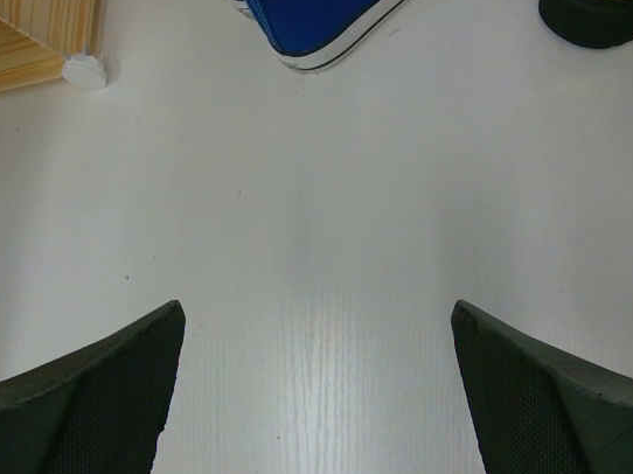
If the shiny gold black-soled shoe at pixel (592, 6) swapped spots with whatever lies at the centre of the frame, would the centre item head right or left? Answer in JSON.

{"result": "right"}

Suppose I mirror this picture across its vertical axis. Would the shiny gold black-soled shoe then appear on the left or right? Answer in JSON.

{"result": "left"}

